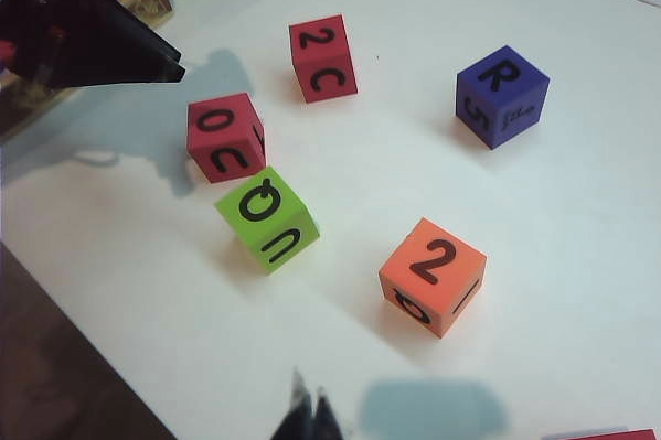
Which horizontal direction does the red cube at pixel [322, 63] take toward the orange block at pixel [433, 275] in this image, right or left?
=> Right.
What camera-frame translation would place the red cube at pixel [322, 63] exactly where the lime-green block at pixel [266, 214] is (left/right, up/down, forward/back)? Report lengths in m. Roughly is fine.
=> Left: 0.04 m, then down: 0.13 m, then back: 0.08 m.
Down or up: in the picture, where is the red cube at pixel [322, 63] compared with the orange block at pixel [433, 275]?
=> Up.
